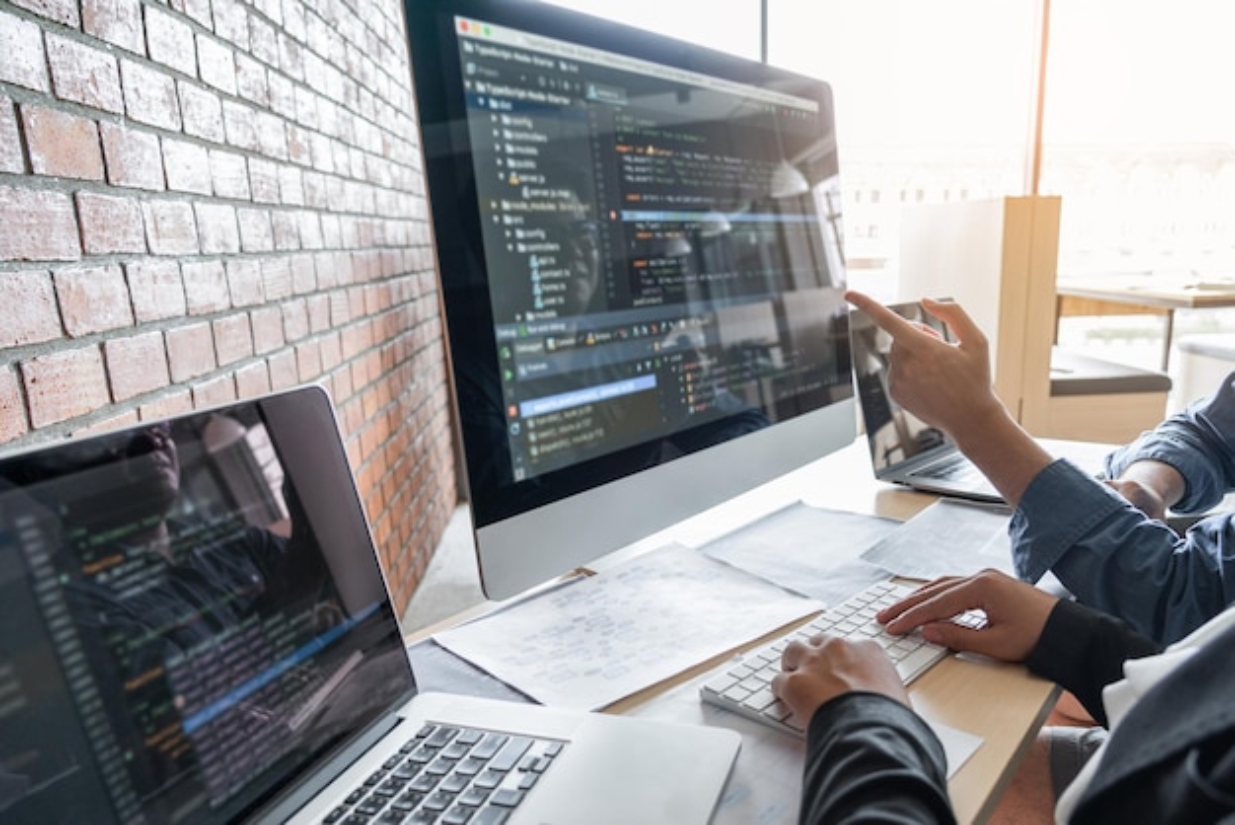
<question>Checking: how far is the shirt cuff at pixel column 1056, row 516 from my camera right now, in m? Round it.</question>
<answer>0.68 metres</answer>
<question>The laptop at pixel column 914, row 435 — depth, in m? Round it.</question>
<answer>1.04 metres</answer>
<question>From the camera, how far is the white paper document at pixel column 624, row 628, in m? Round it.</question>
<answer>0.67 metres</answer>
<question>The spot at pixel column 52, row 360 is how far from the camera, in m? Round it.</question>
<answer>0.76 metres</answer>
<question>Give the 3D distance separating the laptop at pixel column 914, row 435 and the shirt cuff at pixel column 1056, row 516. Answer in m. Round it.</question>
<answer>0.36 metres</answer>
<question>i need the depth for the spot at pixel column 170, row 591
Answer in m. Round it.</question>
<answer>0.43 metres</answer>
